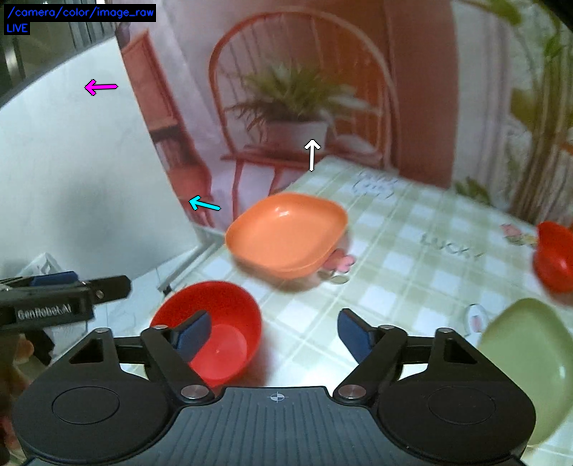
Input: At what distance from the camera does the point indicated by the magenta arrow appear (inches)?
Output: ~25 in.
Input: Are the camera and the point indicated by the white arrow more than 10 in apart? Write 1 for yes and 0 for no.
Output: 1
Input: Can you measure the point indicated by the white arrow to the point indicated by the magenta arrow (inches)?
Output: ~33 in.
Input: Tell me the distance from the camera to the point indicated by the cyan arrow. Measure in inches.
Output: ~36 in.
